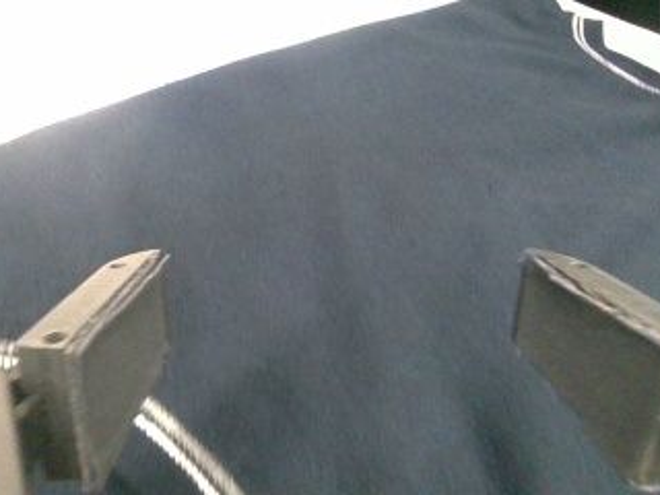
Q: The surface at [42, 382]: less than 45 millimeters from camera?
Options: No | Yes
A: No
Q: The surface at [58, 221]: less than 300 millimeters from camera?
Options: Yes | No
A: Yes
Q: The surface at [188, 79]: less than 500 millimeters from camera?
Options: Yes | No
A: Yes
Q: The surface at [11, 190]: less than 440 millimeters from camera?
Options: Yes | No
A: Yes
